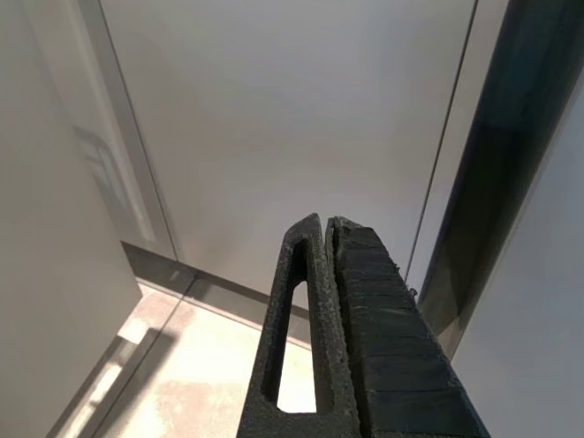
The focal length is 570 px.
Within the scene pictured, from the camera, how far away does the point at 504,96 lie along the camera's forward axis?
419 mm

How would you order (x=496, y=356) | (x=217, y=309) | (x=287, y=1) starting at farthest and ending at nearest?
1. (x=217, y=309)
2. (x=496, y=356)
3. (x=287, y=1)

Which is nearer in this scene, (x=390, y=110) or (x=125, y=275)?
(x=390, y=110)

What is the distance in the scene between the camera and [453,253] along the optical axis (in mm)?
562

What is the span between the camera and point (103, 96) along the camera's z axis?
2.003 feet

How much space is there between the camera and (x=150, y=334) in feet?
2.87

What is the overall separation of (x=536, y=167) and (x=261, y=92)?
0.24 m

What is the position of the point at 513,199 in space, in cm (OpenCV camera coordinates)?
(15.9, -1.4, 41.1)

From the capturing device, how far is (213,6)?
46.2 centimetres

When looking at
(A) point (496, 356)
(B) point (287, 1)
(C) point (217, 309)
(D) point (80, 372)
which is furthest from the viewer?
(C) point (217, 309)

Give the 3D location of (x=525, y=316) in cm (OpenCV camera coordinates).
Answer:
(19.6, 8.3, 47.4)

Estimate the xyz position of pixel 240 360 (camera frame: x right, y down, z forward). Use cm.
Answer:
(-8.2, 22.0, 85.8)

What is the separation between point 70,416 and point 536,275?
2.119ft

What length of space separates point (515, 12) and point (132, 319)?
70.3cm

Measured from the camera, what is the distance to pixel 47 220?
1.813 feet

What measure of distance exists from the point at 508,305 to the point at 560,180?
0.474ft

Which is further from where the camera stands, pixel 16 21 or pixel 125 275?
pixel 125 275

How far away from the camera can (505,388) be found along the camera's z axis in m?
0.57

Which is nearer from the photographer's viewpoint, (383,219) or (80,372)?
(383,219)

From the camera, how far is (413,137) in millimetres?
464

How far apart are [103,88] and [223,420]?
18.84 inches

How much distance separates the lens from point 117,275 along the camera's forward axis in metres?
0.71

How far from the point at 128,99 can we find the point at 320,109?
228 mm
